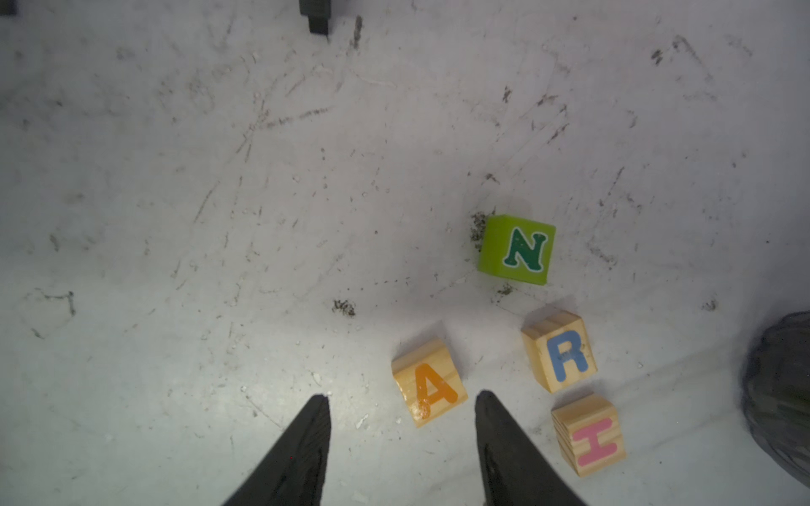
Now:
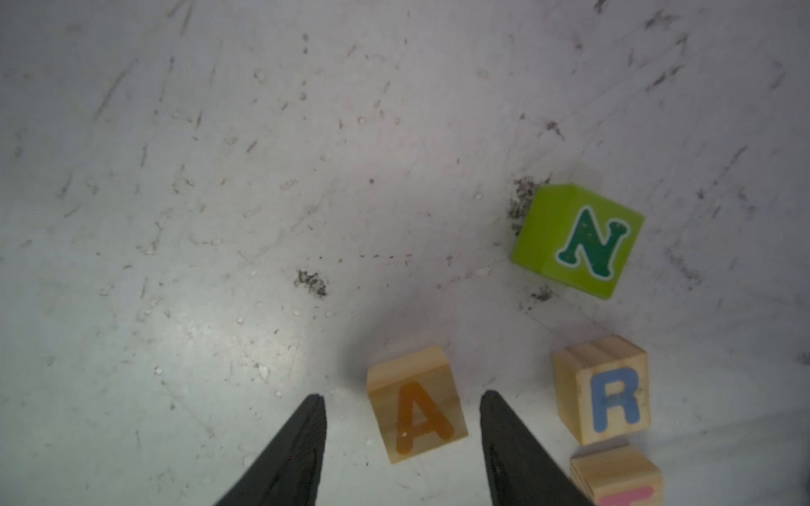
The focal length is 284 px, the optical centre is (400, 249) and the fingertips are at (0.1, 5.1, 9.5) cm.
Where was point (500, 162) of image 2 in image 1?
[459, 206]
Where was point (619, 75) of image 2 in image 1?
[527, 137]
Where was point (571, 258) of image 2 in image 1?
[513, 262]
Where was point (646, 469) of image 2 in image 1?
[604, 405]
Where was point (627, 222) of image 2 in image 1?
[545, 232]
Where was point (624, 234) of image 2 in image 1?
[544, 240]
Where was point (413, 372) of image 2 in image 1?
[422, 357]
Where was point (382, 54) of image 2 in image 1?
[372, 151]
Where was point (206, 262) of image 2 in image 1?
[271, 305]
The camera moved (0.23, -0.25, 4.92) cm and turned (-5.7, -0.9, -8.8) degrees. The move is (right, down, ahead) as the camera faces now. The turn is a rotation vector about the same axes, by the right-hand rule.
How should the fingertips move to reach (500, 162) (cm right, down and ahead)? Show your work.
Same point in image 1: (459, 206)
Lens distortion: small
Corrected for the turn = (459, 206) rotated by (5.7, 0.9, 8.8) degrees = (473, 187)
Shift in x = 473 − 500 = -27 px
Pixels from centre = 473 − 400 = 73 px
Depth = (focal length × move right − pixels from centre × move ahead) ÷ shift = (284 × 0.23 − 73 × 4.92) ÷ (-27) = (65.32 − 359.16) ÷ (-27) = -293.84 ÷ (-27) = 10.9 cm
Right of the camera ≈ 3.8 cm
Down from the camera ≈ -3.1 cm
From the fingertips = (right, down, depth) − fingertips = (3.8, -3.1, 10.9) − (0.1, 5.1, 9.5) = (3.7, -8.2, 1.4) cm
If I closed now, would that point be between the fingertips? no
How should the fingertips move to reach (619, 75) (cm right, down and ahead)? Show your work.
Same point in image 1: (527, 137)
Lens distortion: small
Corrected for the turn = (527, 137) rotated by (5.7, 0.9, 8.8) degrees = (557, 125)
Shift in x = 557 − 619 = -62 px
Pixels from centre = 557 − 400 = 157 px
Depth = (focal length × move right − pixels from centre × move ahead) ÷ shift = (284 × 0.23 − 157 × 4.92) ÷ (-62) = (65.32 − 772.44) ÷ (-62) = -707.12 ÷ (-62) = 11.4 cm
Right of the camera ≈ 8.8 cm
Down from the camera ≈ -6.5 cm
From the fingertips = (right, down, depth) − fingertips = (8.8, -6.5, 11.4) − (0.1, 5.1, 9.5) = (8.7, -11.6, 1.9) cm
If I closed now, would that point be between the fingertips? no
